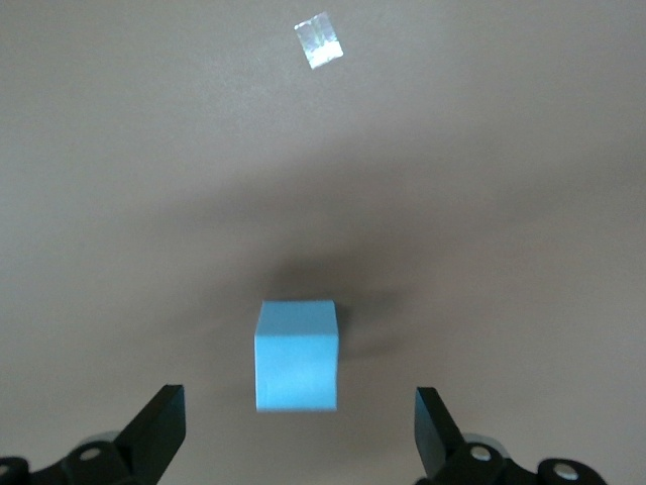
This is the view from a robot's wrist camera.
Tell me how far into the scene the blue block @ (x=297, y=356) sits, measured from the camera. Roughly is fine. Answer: The depth is 26 centimeters.
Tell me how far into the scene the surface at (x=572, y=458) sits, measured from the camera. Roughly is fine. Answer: The depth is 39 centimeters.
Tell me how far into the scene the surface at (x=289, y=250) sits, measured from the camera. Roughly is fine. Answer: The depth is 31 centimeters.
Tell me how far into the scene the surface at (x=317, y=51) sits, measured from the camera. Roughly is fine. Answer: The depth is 27 centimeters.
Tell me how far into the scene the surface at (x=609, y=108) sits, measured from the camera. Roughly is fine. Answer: The depth is 29 centimeters.
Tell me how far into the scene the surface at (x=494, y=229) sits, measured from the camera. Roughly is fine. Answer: The depth is 31 centimeters.
